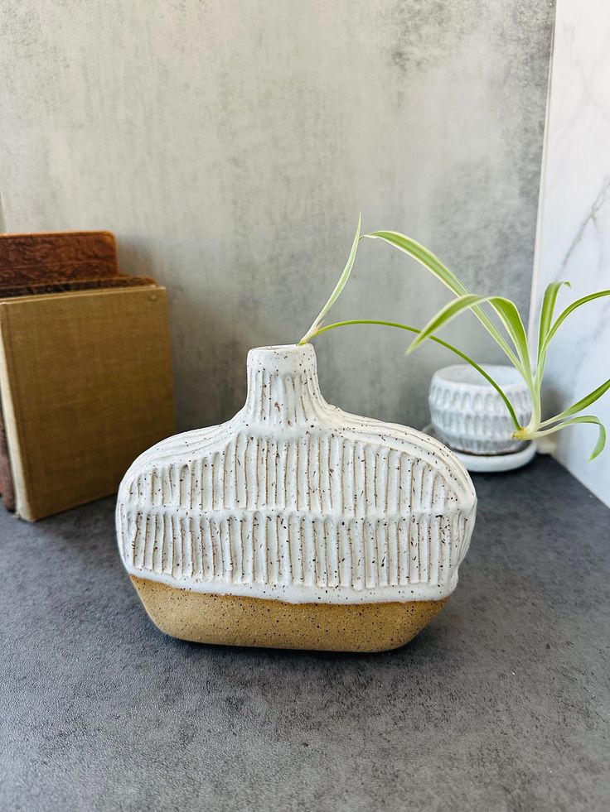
lens-to-white ceramic vase at (296, 521) distance: 492 mm
Euclidean distance the arching green leaf blade at (442, 276) to the white saucer under planter at (491, 458): 338 mm
estimated 3D distance, the small white planter at (477, 408) to the white ceramic vase at (296, 521): 340 mm
far object the arching green leaf blade at (442, 276) vs the white saucer under planter at (491, 458): the white saucer under planter
